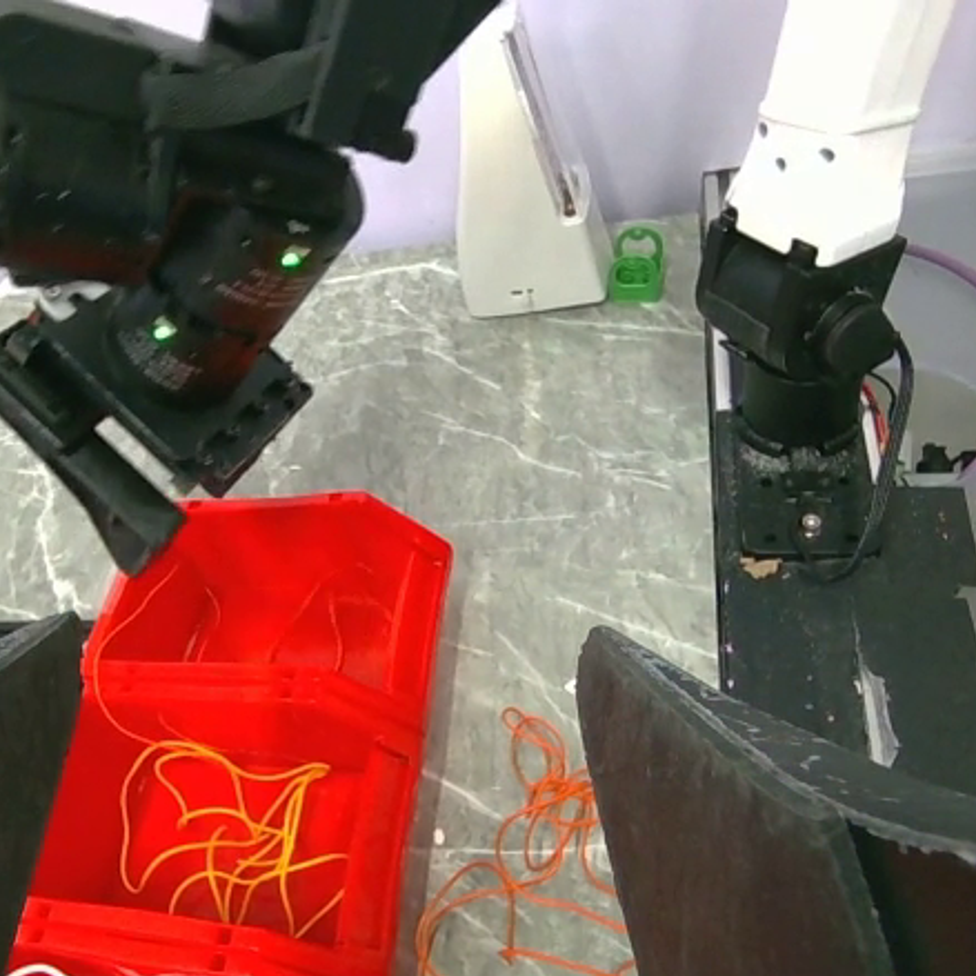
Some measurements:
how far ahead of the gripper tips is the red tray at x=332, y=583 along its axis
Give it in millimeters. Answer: 241
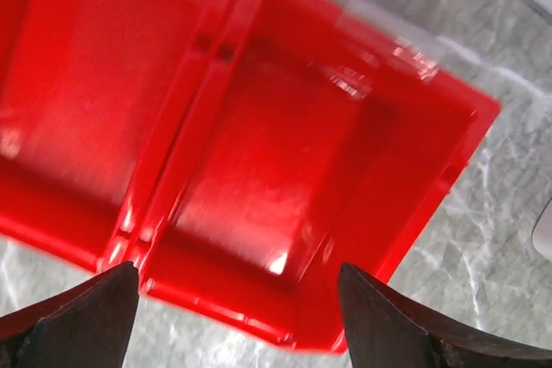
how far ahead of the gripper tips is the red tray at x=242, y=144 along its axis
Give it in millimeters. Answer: 107
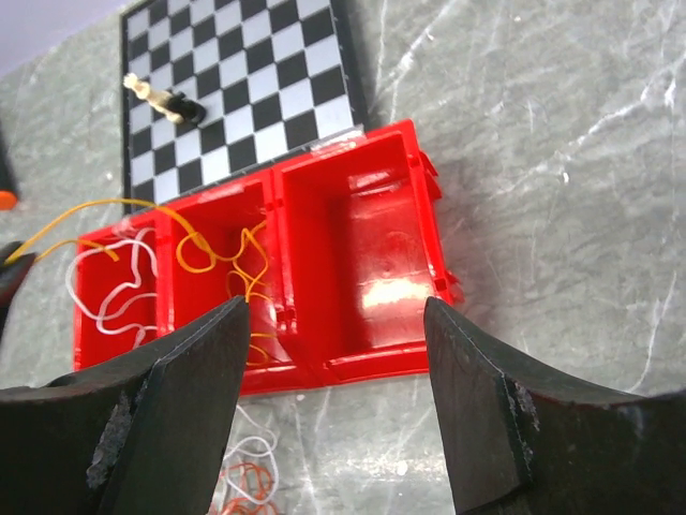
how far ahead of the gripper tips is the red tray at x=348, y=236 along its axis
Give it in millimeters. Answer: 180
